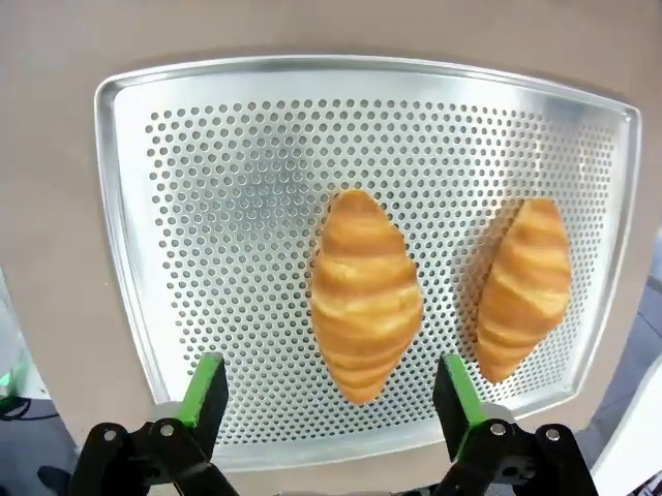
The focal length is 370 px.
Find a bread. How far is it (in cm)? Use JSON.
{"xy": [524, 297], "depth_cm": 22.2}
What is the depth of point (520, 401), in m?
0.323
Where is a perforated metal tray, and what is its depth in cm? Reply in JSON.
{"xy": [226, 155], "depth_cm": 20.4}
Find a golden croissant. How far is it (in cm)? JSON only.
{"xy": [366, 299], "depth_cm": 20.0}
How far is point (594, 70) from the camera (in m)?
0.218
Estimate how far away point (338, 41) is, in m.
0.191
